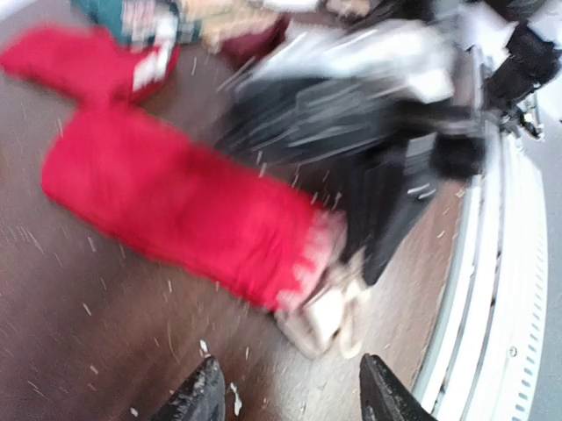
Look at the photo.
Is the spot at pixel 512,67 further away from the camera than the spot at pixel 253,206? Yes.
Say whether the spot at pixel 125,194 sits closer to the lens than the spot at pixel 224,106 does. Yes.
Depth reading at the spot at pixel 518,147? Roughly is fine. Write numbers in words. Thirty-two centimetres.
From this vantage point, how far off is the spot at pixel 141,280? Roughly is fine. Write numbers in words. Fifteen centimetres.
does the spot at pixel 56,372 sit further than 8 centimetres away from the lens Yes.
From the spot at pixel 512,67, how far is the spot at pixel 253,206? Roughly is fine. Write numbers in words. Forty-four centimetres.
